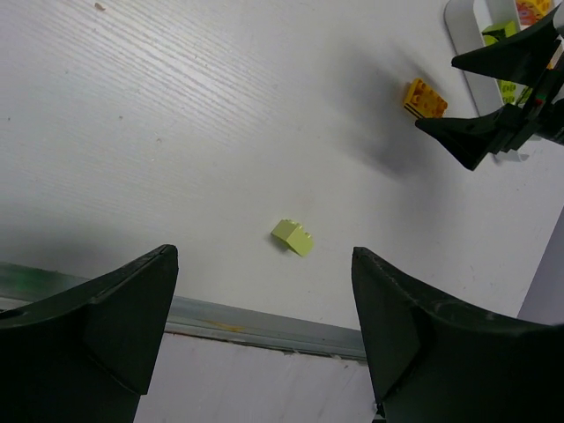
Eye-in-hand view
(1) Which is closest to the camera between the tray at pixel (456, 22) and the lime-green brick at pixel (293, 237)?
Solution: lime-green brick
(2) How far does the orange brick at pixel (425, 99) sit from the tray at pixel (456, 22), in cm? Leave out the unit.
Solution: 10
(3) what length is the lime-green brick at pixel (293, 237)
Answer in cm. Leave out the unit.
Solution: 5
